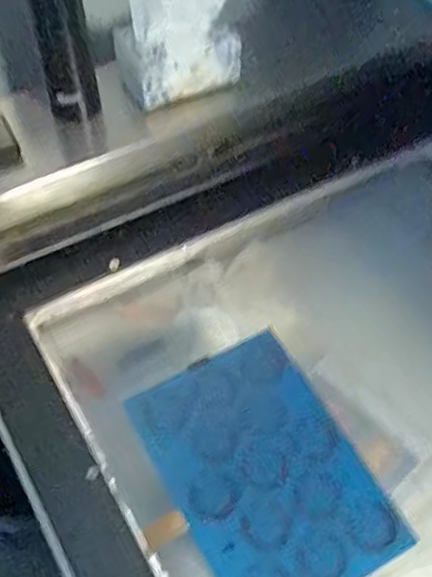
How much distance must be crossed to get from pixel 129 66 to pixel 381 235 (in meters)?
0.459

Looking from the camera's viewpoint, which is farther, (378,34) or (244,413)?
(378,34)

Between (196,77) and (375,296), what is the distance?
17.24 inches

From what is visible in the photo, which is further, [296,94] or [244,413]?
[296,94]

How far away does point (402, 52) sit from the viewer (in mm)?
1008

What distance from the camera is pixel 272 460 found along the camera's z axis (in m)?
0.684

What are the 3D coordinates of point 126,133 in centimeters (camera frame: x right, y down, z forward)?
(-11.9, -20.6, 85.4)

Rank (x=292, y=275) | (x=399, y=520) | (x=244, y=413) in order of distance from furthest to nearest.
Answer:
(x=292, y=275), (x=244, y=413), (x=399, y=520)

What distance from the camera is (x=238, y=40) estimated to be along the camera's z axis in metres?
0.896

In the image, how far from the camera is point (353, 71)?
979 millimetres

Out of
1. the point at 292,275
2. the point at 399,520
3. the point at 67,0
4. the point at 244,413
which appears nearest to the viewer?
the point at 399,520

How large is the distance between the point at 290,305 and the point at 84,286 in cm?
36.9

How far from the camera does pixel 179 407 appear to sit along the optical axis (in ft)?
2.367

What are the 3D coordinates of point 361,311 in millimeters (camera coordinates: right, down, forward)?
(239, 38, 1014)

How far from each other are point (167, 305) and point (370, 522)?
500 mm

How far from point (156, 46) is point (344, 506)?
60.3 cm

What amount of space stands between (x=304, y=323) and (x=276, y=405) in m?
0.327

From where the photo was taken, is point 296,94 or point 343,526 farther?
point 296,94

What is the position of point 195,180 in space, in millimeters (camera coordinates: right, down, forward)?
(-30, -152, 904)

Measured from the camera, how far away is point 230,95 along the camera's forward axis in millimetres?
882

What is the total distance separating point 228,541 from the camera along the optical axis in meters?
0.637

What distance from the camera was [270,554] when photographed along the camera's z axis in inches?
24.68

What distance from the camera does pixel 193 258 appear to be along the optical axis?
2.856ft
